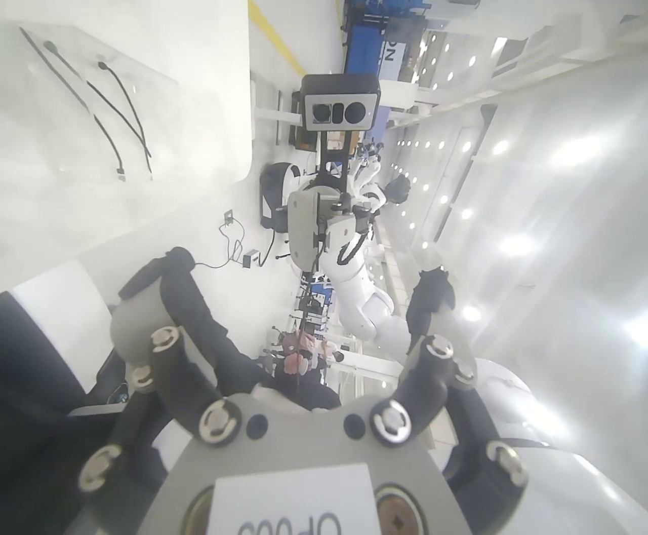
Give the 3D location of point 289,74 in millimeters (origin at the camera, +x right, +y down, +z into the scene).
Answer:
(-234, -2007, 2371)

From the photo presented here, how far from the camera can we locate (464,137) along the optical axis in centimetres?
541.8

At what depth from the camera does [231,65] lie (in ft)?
1.172

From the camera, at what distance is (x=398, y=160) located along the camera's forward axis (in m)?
6.328

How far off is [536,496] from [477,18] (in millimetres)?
6779

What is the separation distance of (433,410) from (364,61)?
20.172ft

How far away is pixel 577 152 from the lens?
3.357 m

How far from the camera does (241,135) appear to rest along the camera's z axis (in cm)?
43.4

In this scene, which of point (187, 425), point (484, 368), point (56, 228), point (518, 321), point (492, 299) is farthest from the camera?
point (492, 299)

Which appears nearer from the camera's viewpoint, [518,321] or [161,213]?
[161,213]

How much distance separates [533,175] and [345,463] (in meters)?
5.625

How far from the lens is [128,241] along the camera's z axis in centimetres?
100.0

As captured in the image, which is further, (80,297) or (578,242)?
(578,242)

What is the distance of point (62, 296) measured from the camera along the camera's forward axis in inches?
18.58

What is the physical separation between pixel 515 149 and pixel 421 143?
234.2 cm

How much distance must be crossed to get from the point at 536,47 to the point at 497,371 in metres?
6.361

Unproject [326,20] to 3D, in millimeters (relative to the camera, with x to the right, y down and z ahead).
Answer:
(212, -3427, 3146)

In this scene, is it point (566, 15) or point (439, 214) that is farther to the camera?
point (439, 214)

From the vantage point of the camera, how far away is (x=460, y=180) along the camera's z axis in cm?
534.3

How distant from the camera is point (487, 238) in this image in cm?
449.2

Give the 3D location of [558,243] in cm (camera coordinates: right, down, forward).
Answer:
(379.8, -33.7, 346.6)

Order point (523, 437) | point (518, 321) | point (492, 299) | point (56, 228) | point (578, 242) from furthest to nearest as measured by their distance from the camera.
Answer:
1. point (492, 299)
2. point (518, 321)
3. point (578, 242)
4. point (523, 437)
5. point (56, 228)

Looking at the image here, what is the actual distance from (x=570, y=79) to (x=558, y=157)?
1262 mm
